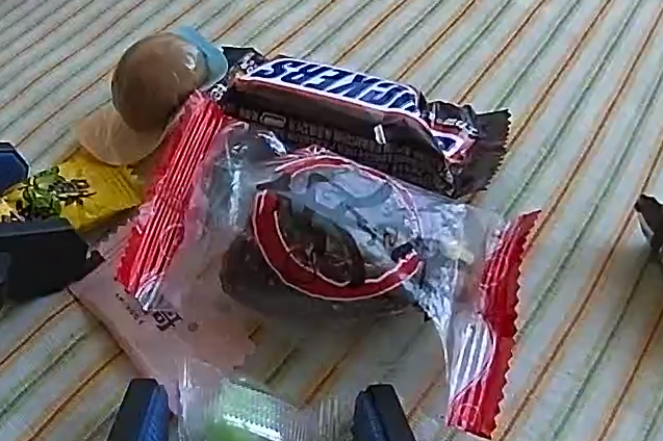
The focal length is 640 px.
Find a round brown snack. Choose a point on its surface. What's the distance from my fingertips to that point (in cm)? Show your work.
Where the fingertips would meet: at (259, 414), depth ≈ 12.9 cm
Round brown snack: at (154, 77), depth ≈ 15.8 cm
Forward = object depth - fingertip depth = 15.8 - 12.9 = 2.9 cm
Right of the fingertips ≈ -2.6 cm
Down from the fingertips ≈ -7.7 cm
Distance = √(forward² + right² + down²) = √(2.9² + (-2.6)² + (-7.7)²) = 8.6 cm
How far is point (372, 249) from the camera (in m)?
0.114
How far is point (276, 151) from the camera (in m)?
0.134
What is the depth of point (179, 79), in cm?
15.7
